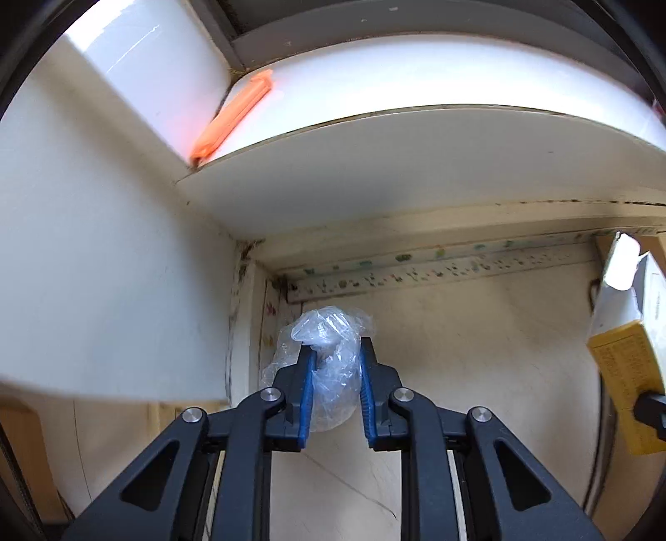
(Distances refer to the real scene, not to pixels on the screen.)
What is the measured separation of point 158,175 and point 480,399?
0.217m

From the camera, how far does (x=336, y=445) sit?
0.144 m

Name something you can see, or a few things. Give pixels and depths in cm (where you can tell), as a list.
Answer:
- orange clip (232,116): 9.9 cm
- crumpled clear plastic bag (329,358)
- patterned strip (437,271): 16.4 cm
- white window sill (416,79)
- white wall (104,249)

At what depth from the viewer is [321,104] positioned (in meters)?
0.087

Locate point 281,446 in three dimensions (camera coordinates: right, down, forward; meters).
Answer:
(-0.015, 0.050, 0.066)

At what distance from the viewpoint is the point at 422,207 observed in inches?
5.24

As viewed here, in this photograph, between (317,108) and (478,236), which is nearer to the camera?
(317,108)

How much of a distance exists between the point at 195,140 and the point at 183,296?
79mm

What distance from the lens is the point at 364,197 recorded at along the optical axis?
0.126 metres

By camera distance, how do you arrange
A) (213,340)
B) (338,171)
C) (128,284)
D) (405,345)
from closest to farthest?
1. (128,284)
2. (338,171)
3. (213,340)
4. (405,345)

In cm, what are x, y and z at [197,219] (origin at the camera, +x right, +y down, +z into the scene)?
(-7.2, -3.4, 12.4)

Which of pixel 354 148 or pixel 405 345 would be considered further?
pixel 405 345

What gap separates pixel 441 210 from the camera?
0.441 ft

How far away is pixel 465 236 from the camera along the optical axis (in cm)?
14.1

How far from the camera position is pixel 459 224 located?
0.133 meters

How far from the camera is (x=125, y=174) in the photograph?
75 millimetres

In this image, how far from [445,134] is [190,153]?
11.7cm

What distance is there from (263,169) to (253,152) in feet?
0.036
